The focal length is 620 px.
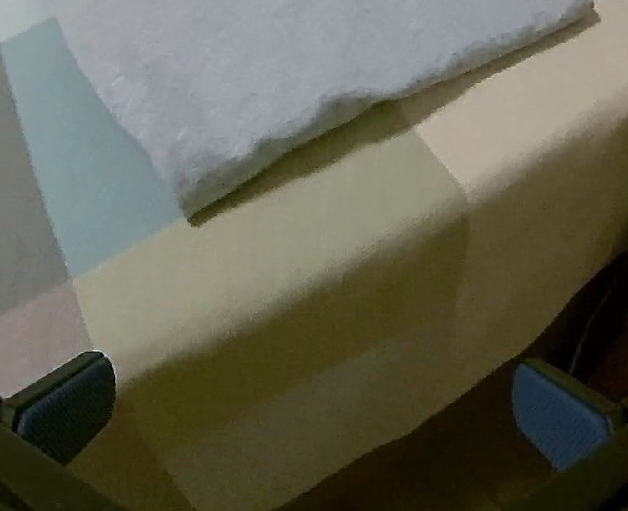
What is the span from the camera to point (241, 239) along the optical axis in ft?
0.854

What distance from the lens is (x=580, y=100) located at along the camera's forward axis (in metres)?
0.294

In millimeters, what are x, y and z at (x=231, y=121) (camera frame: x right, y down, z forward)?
(-36, -58, 266)

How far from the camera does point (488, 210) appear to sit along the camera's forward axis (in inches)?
11.01

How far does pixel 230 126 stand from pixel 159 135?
3.1 cm

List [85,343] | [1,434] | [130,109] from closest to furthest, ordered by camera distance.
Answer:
1. [1,434]
2. [85,343]
3. [130,109]

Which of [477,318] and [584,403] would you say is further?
[477,318]

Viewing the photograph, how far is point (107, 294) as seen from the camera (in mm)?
249

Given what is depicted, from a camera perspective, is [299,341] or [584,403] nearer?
[584,403]

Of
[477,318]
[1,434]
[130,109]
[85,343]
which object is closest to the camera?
[1,434]

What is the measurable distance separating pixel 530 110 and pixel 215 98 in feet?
0.507

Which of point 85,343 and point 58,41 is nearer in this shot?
point 85,343

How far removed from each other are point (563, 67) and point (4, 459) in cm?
32.1

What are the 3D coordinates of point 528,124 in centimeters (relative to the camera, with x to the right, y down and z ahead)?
(10.5, -6.3, 28.6)

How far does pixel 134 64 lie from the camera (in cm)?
29.3

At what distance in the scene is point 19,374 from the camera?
229 millimetres

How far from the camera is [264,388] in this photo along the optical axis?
0.897 ft

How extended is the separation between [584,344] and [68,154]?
46.1 centimetres

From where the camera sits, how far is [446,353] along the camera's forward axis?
34.0 cm

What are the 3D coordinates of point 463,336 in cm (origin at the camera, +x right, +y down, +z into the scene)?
(8.3, 4.6, 33.8)

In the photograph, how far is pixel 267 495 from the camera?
1.101 feet

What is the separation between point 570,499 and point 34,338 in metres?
0.226

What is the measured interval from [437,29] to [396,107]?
4.8cm
